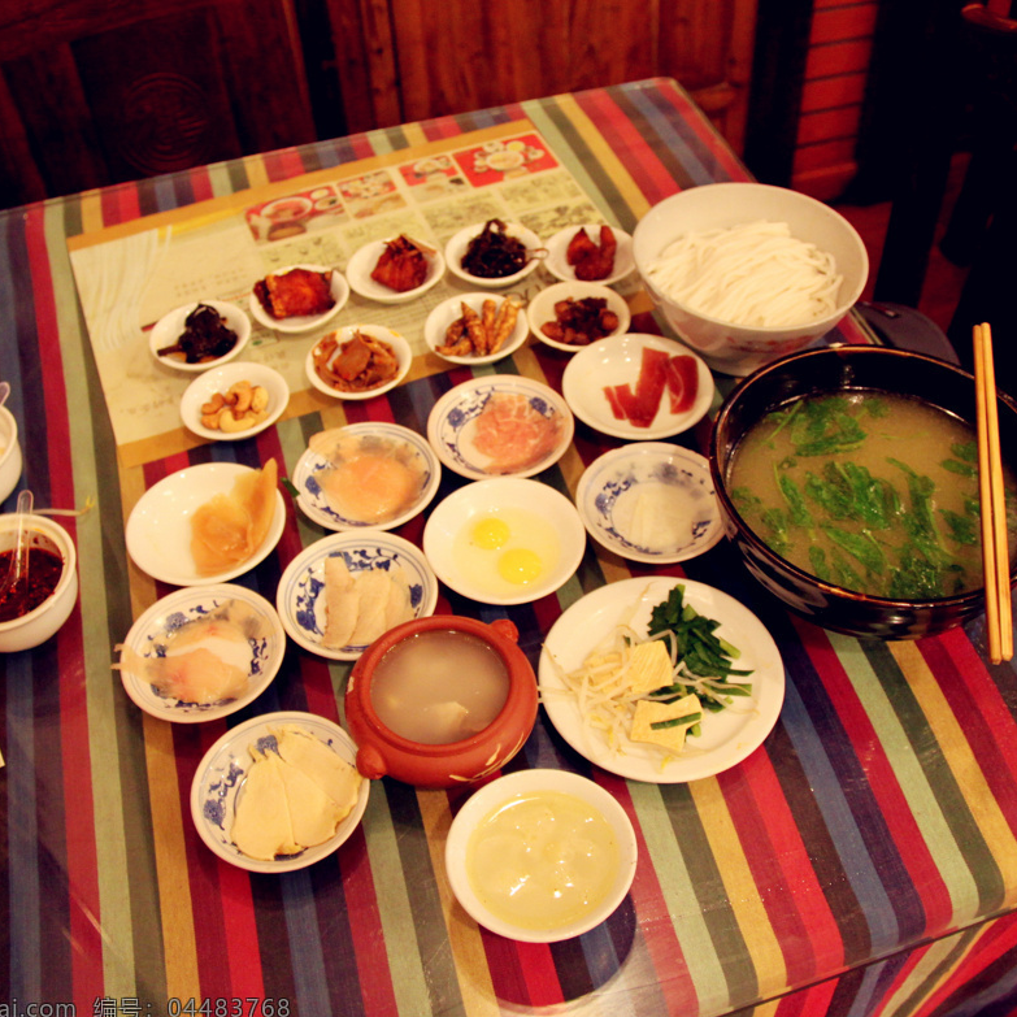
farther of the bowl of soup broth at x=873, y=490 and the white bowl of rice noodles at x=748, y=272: the white bowl of rice noodles
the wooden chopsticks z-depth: 61.8 centimeters
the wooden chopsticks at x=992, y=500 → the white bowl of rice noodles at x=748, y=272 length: 32.2 centimeters
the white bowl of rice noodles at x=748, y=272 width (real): 18.6 centimeters
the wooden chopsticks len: 19.2 centimeters
